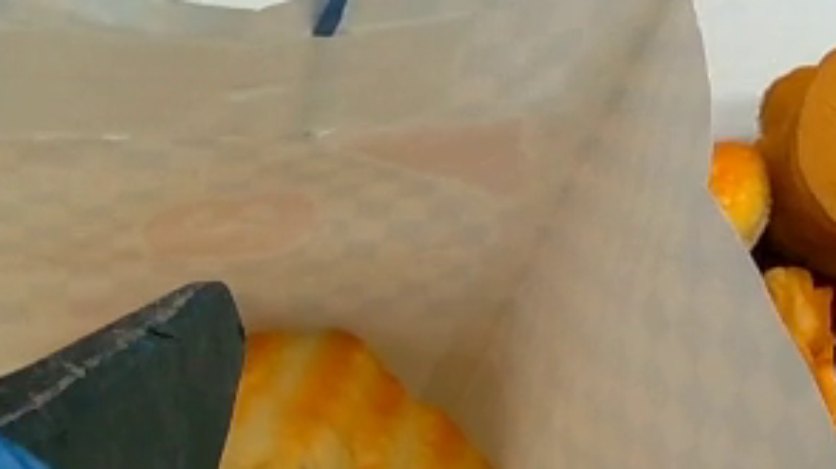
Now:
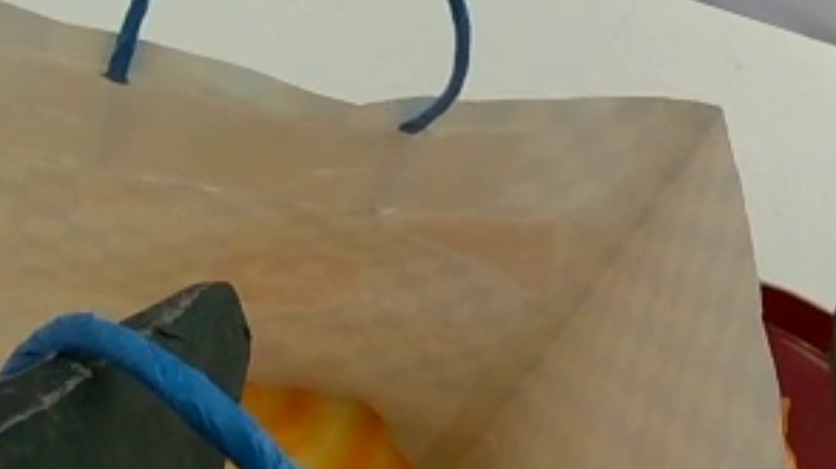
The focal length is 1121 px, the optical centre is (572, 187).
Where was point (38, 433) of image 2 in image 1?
on the gripper
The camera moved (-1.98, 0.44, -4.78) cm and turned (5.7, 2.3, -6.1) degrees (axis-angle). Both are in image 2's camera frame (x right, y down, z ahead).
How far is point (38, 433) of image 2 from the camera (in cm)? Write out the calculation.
Same point in image 1: it moves with the camera, so can't triangulate
Depth by eye ≈ 9.3 cm
